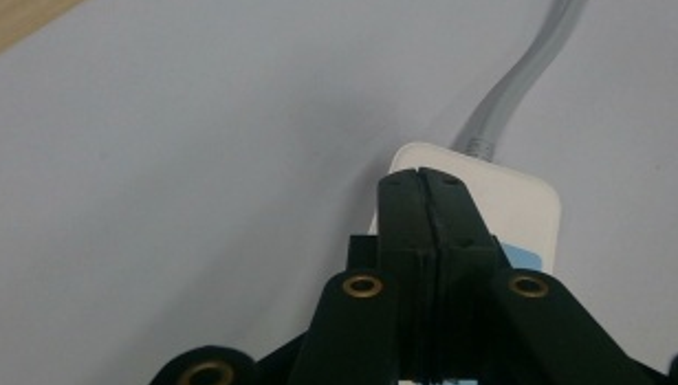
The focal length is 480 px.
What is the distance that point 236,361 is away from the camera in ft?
0.201

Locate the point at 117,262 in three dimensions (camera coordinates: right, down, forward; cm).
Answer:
(-9.0, 2.9, 20.3)

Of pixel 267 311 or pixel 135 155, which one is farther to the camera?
pixel 135 155

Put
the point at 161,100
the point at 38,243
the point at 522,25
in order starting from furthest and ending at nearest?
1. the point at 522,25
2. the point at 161,100
3. the point at 38,243

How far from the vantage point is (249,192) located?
8.52 inches

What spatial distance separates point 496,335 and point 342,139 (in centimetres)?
16.7

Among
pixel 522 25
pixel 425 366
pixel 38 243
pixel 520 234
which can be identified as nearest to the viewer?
pixel 425 366

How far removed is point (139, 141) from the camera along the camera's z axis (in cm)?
22.6

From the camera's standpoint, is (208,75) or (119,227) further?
(208,75)

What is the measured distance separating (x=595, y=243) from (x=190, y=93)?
204mm

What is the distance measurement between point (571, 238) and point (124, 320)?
0.192 metres

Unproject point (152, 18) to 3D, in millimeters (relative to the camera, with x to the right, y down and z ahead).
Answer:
(-97, -92, 255)

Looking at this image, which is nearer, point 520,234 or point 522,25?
point 520,234

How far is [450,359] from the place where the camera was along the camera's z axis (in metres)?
0.080

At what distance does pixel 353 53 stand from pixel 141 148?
11.3 cm

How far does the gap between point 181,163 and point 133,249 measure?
0.043 meters

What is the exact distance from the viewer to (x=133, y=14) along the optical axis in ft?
0.839

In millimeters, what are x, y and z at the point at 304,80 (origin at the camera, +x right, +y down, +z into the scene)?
(-17, -57, 242)

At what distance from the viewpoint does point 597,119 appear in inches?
9.36

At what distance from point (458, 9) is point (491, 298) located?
0.765ft

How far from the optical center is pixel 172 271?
0.202 metres

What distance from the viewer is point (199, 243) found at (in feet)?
0.678

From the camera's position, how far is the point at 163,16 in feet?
0.840
